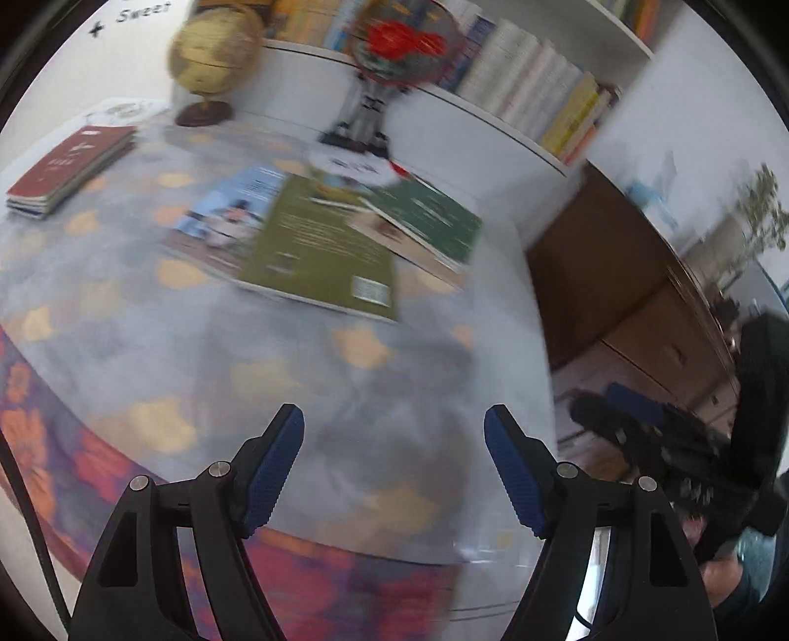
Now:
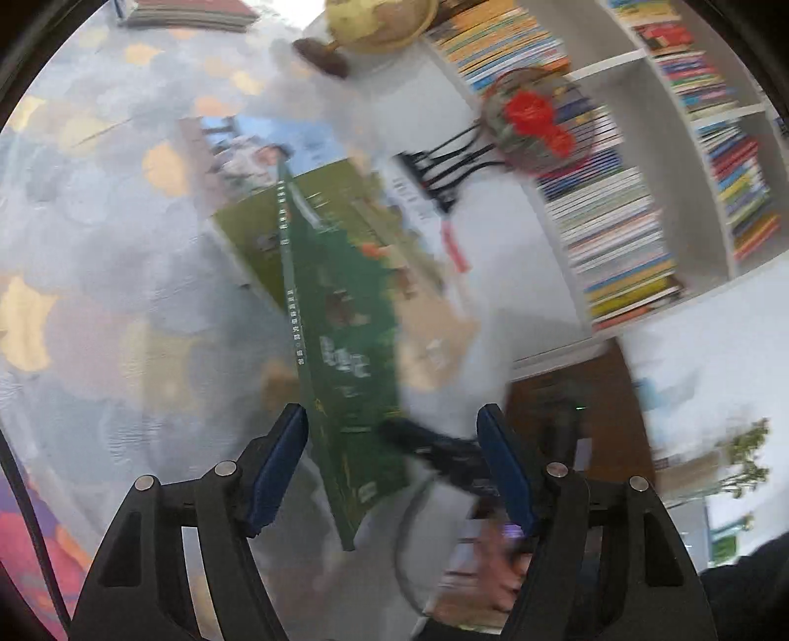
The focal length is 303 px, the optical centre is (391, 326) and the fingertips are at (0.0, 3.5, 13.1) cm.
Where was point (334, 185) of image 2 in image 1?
[293, 198]
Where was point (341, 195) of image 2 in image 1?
[303, 200]
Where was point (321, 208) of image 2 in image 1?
[299, 221]
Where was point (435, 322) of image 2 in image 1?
[431, 239]
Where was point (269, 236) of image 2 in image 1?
[281, 263]
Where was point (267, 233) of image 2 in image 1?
[278, 262]
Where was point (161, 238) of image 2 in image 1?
[214, 312]
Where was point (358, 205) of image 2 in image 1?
[319, 197]
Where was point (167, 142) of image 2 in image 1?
[164, 258]
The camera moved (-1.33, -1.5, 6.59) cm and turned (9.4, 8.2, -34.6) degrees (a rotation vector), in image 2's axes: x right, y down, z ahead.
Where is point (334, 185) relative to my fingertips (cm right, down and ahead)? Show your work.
Same point in image 1: (293, 198)
Lens distortion: too large to triangulate
Depth ~ 27.6 cm
Right of the camera ~ -5.7 cm
Down from the camera ~ -14.1 cm
From the fingertips = (right, down, depth) - fingertips = (-5.7, -14.1, 27.6) - (0.0, 3.5, 13.1) = (-5.7, -17.6, 14.5) cm
Between the fingers? no
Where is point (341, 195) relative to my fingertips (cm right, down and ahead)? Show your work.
Same point in image 1: (303, 200)
Lens distortion: too large to triangulate
Depth ~ 28.0 cm
Right of the camera ~ -4.9 cm
Down from the camera ~ -13.1 cm
From the fingertips = (right, down, depth) - fingertips = (-4.9, -13.1, 28.0) - (0.0, 3.5, 13.1) = (-4.9, -16.6, 14.9) cm
Between the fingers? no
